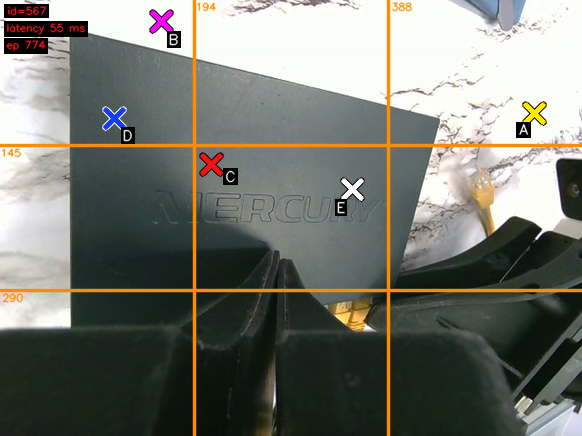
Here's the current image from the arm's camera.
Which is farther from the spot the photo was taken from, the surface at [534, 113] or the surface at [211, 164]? the surface at [534, 113]
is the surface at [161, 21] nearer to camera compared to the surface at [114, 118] nope
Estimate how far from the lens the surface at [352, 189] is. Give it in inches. around 6.3 inches
